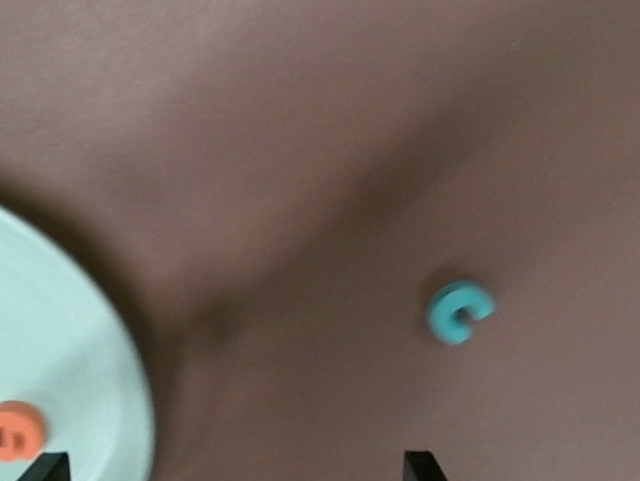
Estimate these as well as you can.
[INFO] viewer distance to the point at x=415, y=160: 21.8 cm
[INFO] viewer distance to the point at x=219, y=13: 19.3 cm
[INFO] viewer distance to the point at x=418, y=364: 24.4 cm
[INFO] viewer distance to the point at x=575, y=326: 25.0 cm
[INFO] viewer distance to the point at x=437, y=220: 22.6 cm
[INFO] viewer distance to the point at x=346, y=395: 24.4 cm
